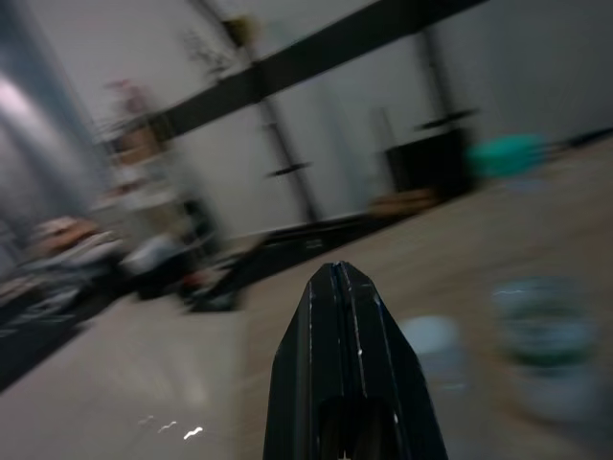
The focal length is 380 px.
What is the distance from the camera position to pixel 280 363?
76mm

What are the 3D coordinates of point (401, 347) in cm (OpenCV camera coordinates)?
(1.9, 2.3, 7.5)

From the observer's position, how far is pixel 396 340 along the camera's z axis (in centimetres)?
7.7

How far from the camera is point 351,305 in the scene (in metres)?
0.08

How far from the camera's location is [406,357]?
0.07 m

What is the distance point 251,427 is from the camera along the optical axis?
1.262 ft

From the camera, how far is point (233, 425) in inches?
15.62

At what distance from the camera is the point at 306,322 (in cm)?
7.9

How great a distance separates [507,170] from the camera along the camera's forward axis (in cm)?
22.6

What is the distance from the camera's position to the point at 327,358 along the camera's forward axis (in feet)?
0.23
